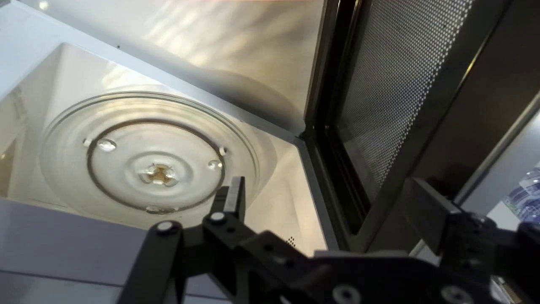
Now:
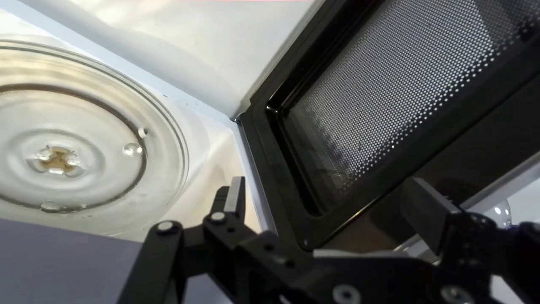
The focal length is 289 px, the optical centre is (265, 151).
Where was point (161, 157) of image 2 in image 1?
[237, 170]
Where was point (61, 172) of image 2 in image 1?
[161, 183]
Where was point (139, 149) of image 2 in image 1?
[219, 164]
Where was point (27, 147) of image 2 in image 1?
[139, 165]
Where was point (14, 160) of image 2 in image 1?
[129, 174]
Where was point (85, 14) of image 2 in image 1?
[180, 61]
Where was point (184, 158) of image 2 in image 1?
[256, 171]
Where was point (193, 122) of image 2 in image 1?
[263, 141]
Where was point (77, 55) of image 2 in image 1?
[177, 95]
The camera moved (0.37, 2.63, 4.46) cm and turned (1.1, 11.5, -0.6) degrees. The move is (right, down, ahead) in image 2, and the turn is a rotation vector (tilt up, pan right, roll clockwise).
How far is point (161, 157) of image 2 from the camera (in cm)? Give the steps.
Match in image 1: (237, 170)
Lens distortion: small
With the camera's turn undone = (237, 170) rotated by (-1.1, -11.5, 0.6) degrees = (176, 176)
Parallax in y = 176 - 157 = 19 px
Pixels from centre = 176 - 151 = 25 px
Depth = (focal length * move down - pixels from centre * move ahead) / parallax = (289 * 2.63 - 25 * 4.46) / 19 = (760.07 - 111.5) / 19 = 648.57 / 19 = 34.1 cm
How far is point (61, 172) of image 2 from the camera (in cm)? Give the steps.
Match in image 1: (161, 183)
Lens distortion: small
With the camera's turn undone = (161, 183) rotated by (-1.1, -11.5, 0.6) degrees = (89, 191)
Parallax in x = 89 - 61 = 28 px
Pixels from centre = 89 - 265 = -176 px
Depth = (focal length * move right - pixels from centre * move ahead) / parallax = (289 * 0.37 - (-176) * 4.46) / 28 = (106.93 - (-784.96)) / 28 = 891.89 / 28 = 31.9 cm
